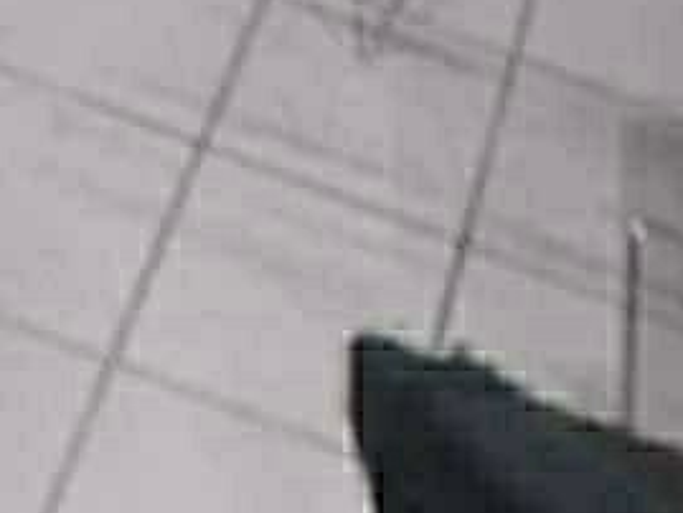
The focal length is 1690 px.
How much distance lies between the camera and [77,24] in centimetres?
168.7

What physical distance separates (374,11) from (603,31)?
263 mm

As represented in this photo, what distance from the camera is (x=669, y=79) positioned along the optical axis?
187.7 cm

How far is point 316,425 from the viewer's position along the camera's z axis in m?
1.511

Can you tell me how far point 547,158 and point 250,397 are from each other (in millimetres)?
447

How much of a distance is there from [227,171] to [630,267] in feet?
1.356

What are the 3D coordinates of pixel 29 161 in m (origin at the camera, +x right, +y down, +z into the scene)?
(-0.295, -0.091, 1.579)

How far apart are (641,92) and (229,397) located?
622 mm

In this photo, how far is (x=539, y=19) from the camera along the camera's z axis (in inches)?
73.75

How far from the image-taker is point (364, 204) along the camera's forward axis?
166.0 cm

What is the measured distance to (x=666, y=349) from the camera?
5.467 feet

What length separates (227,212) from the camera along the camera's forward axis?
5.277ft

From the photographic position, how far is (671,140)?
182.7 centimetres

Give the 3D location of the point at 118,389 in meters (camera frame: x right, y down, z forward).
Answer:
(-0.197, 0.118, 1.475)

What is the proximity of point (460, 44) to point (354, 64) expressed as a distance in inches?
5.10

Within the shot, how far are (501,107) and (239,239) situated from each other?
35.0cm

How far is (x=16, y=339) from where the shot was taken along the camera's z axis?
58.07 inches

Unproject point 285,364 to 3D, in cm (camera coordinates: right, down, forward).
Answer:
(-5.1, 9.9, 153.6)
